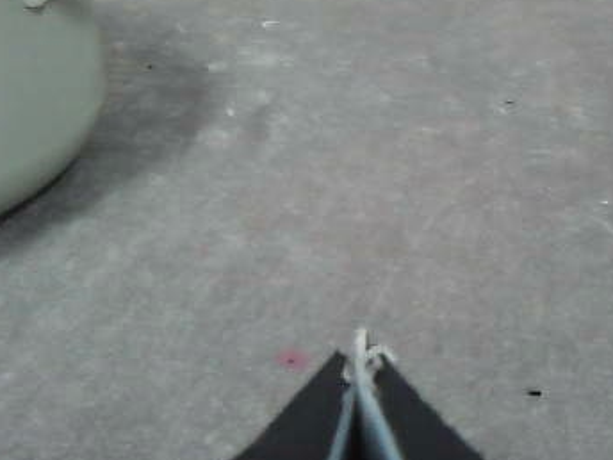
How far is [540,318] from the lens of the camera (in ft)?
1.044

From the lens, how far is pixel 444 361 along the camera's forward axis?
29.7 cm

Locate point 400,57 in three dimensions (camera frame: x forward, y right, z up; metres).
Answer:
(0.530, 0.062, 0.115)

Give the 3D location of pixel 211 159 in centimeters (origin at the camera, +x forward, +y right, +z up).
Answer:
(41.3, -4.8, 3.6)

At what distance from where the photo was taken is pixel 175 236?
0.357 m

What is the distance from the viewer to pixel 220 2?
60.3 centimetres

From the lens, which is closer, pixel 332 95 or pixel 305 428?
pixel 305 428

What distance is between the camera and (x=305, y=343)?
30.4cm

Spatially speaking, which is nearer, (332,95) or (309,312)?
(309,312)

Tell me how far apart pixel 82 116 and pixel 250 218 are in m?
0.087

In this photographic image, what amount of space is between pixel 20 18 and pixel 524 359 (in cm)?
23.0

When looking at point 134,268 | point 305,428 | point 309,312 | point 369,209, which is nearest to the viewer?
point 305,428

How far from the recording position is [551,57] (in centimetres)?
53.9

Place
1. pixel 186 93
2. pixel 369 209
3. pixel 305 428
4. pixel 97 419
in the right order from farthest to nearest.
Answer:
pixel 186 93, pixel 369 209, pixel 97 419, pixel 305 428

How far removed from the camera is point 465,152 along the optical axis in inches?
16.85

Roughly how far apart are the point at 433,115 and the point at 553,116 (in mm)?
72

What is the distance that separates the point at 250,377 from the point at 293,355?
0.062 feet

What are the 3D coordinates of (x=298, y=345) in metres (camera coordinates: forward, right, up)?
(0.303, -0.003, -0.043)

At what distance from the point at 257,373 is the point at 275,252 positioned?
7.3 centimetres

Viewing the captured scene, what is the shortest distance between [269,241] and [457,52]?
255 millimetres

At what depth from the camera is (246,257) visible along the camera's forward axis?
346 mm

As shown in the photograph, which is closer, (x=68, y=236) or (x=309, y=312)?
(x=309, y=312)

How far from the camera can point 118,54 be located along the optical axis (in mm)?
517
